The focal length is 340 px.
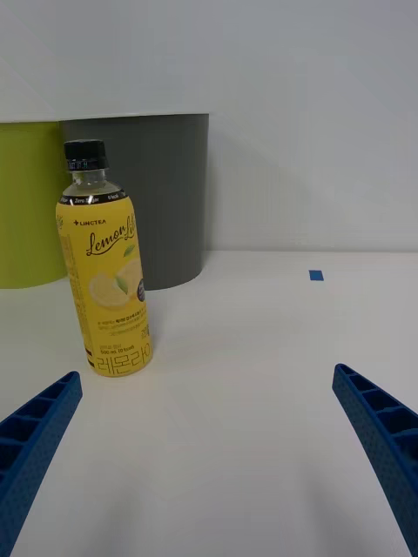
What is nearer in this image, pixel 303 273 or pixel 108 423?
pixel 108 423

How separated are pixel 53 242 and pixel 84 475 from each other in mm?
367

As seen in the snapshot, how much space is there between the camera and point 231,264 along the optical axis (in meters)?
0.565

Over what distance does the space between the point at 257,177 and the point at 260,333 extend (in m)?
0.291

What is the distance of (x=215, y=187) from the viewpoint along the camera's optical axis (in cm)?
57.5

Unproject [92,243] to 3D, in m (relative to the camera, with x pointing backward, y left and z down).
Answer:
(-0.265, 0.087, -0.029)

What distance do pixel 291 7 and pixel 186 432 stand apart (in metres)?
0.541

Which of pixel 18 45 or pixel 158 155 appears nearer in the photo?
pixel 158 155

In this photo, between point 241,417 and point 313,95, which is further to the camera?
point 313,95

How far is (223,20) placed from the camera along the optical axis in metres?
0.472

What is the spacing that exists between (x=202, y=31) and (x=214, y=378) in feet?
1.553

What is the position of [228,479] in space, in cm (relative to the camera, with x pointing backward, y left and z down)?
(-22.7, -1.5, 13.3)

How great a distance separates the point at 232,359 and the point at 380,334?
16.6 centimetres

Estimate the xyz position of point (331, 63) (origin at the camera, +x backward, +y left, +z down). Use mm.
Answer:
(-479, -178, -309)

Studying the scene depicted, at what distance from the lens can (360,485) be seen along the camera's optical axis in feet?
0.721

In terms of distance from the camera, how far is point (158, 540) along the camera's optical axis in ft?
0.638

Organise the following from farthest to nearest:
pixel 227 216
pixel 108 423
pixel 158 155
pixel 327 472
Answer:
1. pixel 227 216
2. pixel 158 155
3. pixel 108 423
4. pixel 327 472

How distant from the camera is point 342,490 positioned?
0.217 m

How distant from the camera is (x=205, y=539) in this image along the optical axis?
0.638ft

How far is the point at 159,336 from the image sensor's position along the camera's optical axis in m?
0.384

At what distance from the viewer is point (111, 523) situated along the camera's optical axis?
20.4 centimetres

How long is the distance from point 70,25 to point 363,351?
592 millimetres

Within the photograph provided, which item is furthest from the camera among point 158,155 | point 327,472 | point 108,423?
point 158,155
